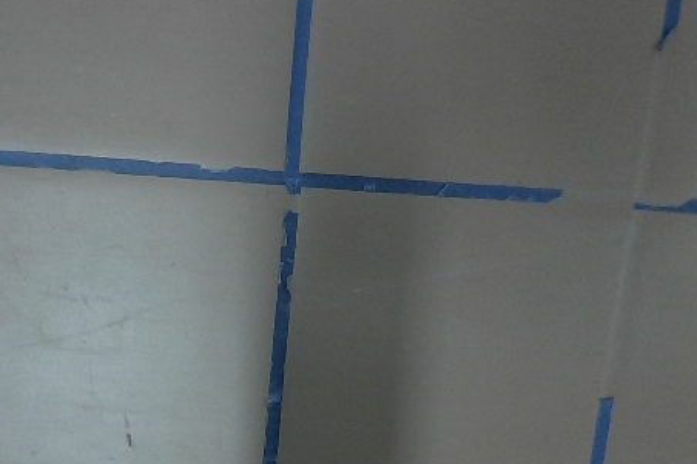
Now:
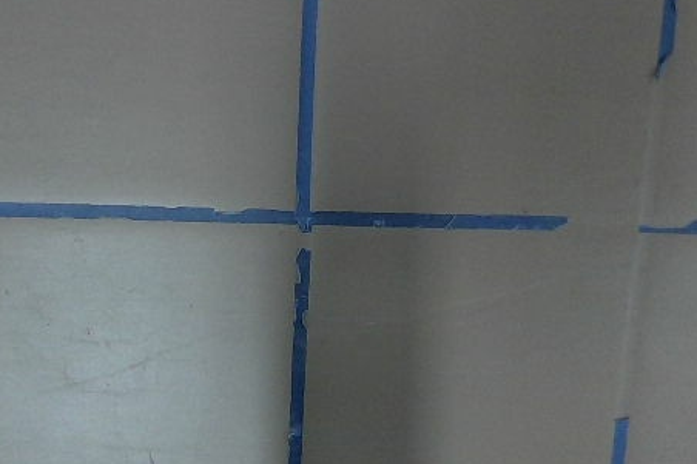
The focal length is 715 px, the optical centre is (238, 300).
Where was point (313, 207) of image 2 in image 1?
[303, 168]
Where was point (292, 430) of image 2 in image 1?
[271, 397]
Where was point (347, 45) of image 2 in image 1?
[345, 0]
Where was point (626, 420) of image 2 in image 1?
[611, 399]
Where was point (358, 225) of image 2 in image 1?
[348, 189]
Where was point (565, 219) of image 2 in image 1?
[559, 192]
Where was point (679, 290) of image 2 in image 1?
[670, 270]
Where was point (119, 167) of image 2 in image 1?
[104, 117]
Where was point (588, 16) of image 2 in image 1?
out of view
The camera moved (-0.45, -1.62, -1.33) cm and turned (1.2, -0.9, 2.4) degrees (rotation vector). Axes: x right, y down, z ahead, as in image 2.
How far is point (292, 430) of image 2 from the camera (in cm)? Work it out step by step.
Same point in image 1: (271, 397)
Lens distortion: small
Without the rotation = (271, 397) rotated by (-1.2, 0.9, -2.4) degrees = (287, 411)
Shift in y = 411 - 430 = -19 px
Pixels from centre = 411 - 300 = 111 px
Depth = (focal length · move down - pixels from centre · move ahead) / shift = (715 · (-1.62) - 111 · (-1.33)) / (-19) = (-1158.3 - (-147.63)) / (-19) = -1010.67 / (-19) = 53.2 cm
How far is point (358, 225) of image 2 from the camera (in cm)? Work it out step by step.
Same point in image 1: (348, 189)
Lens distortion: small
Without the rotation = (348, 189) rotated by (-1.2, 0.9, -2.4) degrees = (355, 199)
Shift in y = 199 - 225 = -26 px
Pixels from centre = 199 - 300 = -101 px
Depth = (focal length · move down - pixels from centre · move ahead) / shift = (715 · (-1.62) - (-101) · (-1.33)) / (-26) = (-1158.3 - 134.33) / (-26) = -1292.63 / (-26) = 49.7 cm
